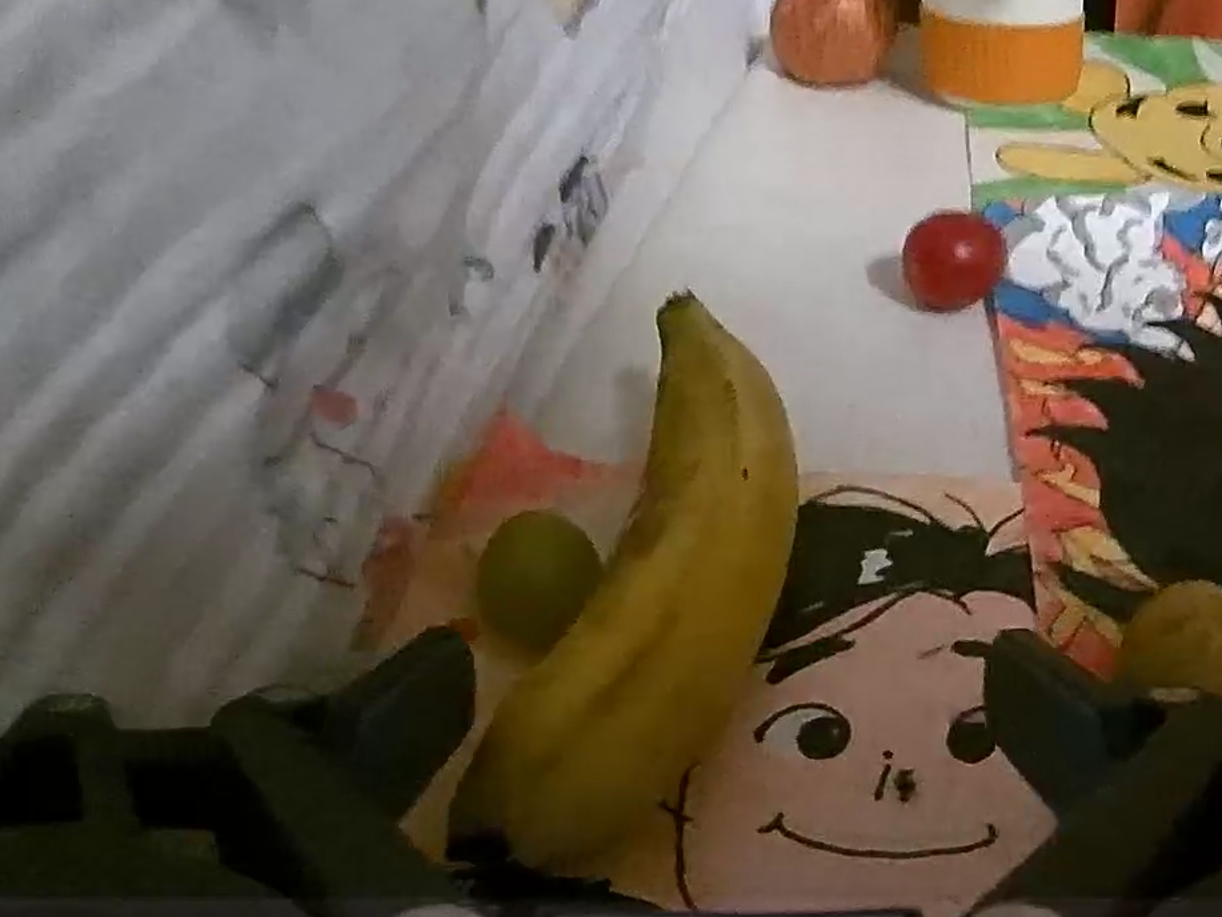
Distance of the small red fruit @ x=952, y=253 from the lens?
It's roughly 28.8 centimetres from the lens.
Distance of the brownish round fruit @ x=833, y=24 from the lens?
It's roughly 45.1 centimetres from the lens.
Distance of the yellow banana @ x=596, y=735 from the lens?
It's roughly 14.5 centimetres from the lens.
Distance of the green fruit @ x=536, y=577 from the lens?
It's roughly 19.2 centimetres from the lens.
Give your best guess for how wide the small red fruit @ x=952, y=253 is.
roughly 3.2 centimetres
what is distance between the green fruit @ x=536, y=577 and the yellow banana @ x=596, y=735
Straight line: 5.2 centimetres.
